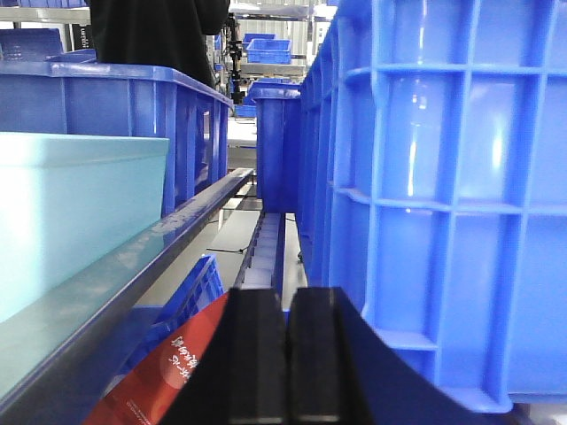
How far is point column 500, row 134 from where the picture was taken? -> about 7.1 inches
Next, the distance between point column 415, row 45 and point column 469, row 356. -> about 5.4 inches
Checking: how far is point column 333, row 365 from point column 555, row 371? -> about 6.8 inches
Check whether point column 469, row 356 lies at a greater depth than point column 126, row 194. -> no
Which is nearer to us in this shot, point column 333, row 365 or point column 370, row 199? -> point column 333, row 365
